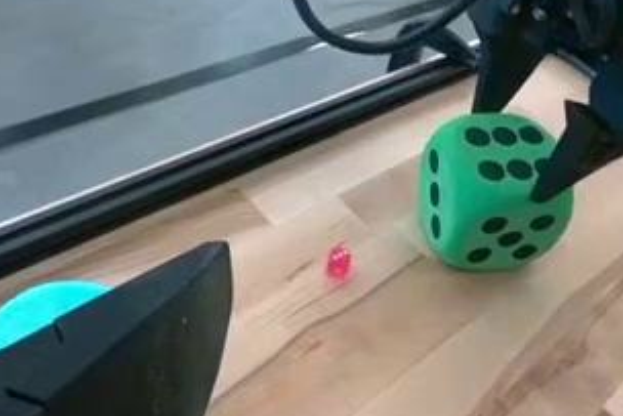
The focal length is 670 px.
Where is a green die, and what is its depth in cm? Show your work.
Position in the image: (488, 228)
Edge pixels: (496, 115), (496, 269)
Span in pixels = 269 - 115 = 154 px
Real span ≈ 10.1 cm
Depth = focal length * real span / span in pixels = 670 * 10.1 / 154 = 43.9 cm
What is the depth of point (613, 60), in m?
0.348
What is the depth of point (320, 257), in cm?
43.1
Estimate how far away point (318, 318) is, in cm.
39.5
